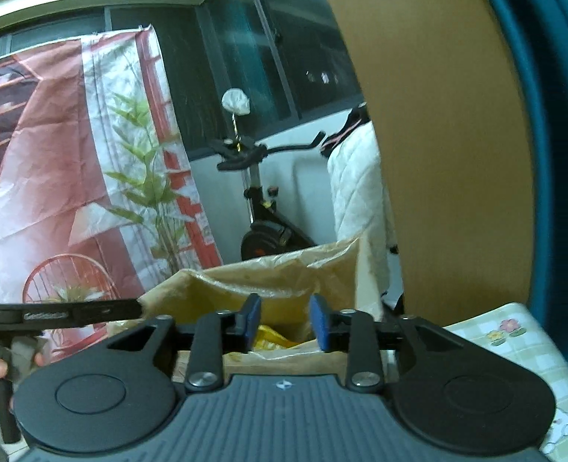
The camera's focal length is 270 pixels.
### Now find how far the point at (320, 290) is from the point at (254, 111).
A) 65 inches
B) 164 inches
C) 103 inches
A) 65 inches

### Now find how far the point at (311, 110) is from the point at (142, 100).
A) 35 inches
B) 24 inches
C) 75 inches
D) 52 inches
A) 35 inches

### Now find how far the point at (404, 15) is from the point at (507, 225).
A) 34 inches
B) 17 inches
B) 17 inches

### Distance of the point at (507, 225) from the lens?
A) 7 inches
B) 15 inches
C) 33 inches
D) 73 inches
B) 15 inches

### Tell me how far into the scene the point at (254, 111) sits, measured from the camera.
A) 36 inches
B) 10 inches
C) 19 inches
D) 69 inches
D) 69 inches

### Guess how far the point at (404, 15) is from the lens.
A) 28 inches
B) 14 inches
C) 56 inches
B) 14 inches

